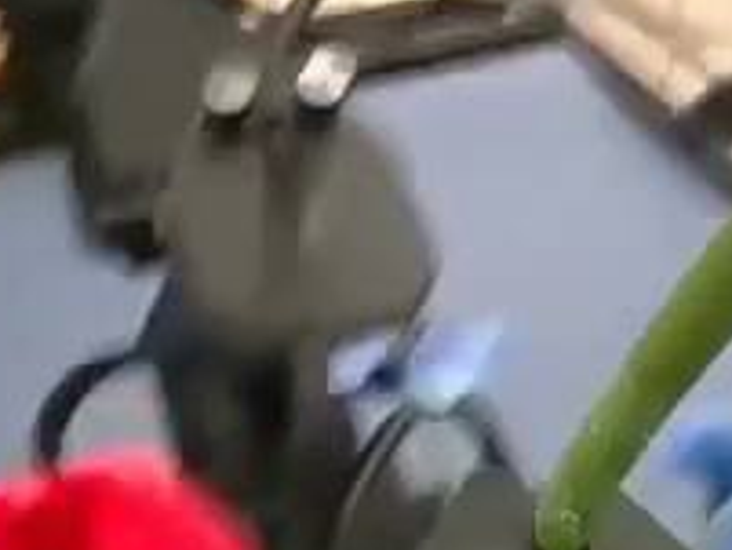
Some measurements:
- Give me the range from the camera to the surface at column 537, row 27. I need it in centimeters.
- It's about 89.3 centimeters away.
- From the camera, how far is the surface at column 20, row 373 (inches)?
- 23.6 inches.
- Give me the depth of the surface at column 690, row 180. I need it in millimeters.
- Estimated at 773 millimeters.
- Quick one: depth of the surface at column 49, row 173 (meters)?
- Roughly 0.730 meters.
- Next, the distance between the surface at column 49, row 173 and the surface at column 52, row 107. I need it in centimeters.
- Approximately 4.2 centimeters.
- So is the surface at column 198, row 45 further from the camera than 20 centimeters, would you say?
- yes
